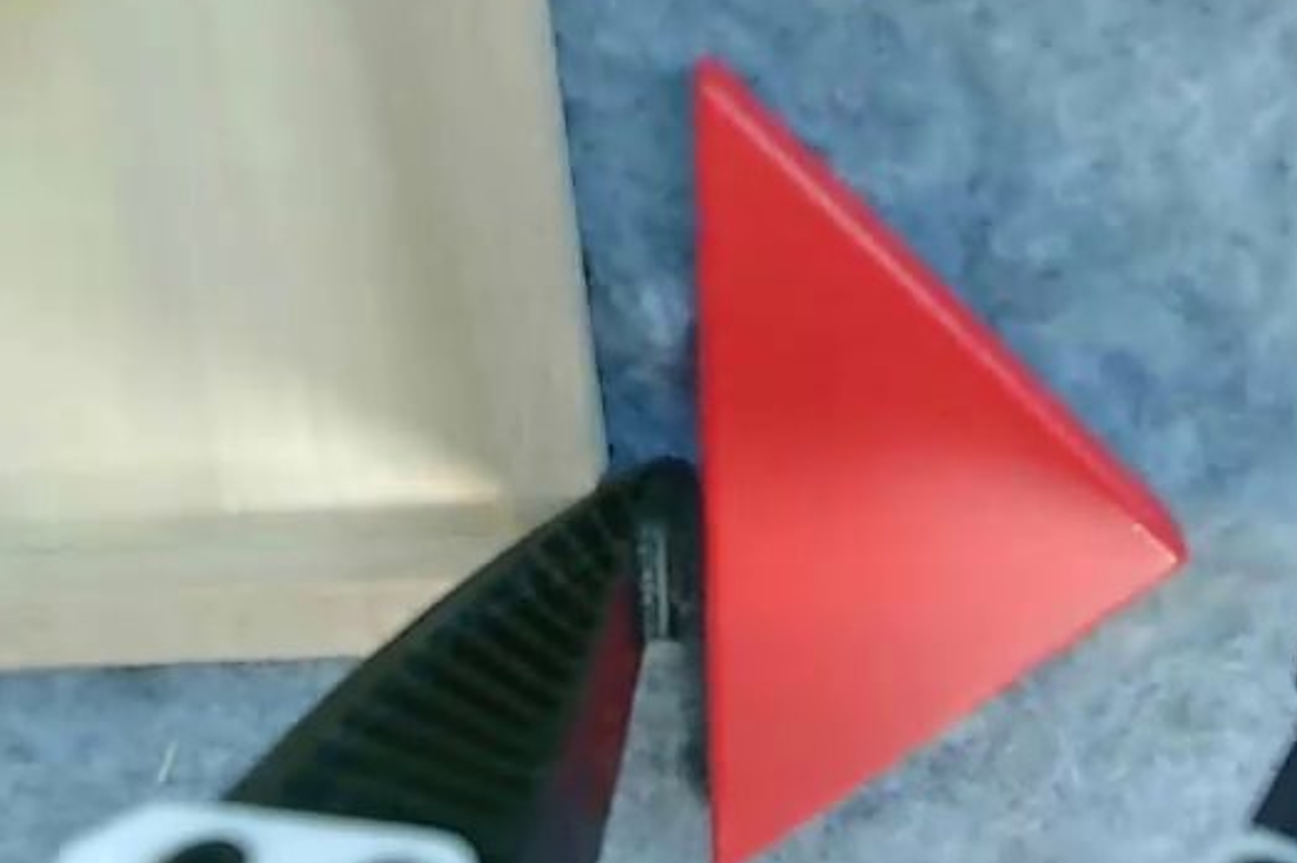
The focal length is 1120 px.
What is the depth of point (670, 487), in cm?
11.3
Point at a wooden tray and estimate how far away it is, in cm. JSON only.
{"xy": [269, 378], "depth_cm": 11.6}
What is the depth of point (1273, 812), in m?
0.078
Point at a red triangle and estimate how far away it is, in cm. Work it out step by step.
Position in the image: (918, 526)
Opposite edges: (704, 466), (1106, 456)
Size in the image = sqrt((1106 - 704)^2 + (466 - 456)^2) = 402 px
True size ≈ 3.9 cm
Depth = focal length * true size / size in the image = 1120 * 3.9 / 402 = 10.9 cm
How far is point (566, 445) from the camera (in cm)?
11.6
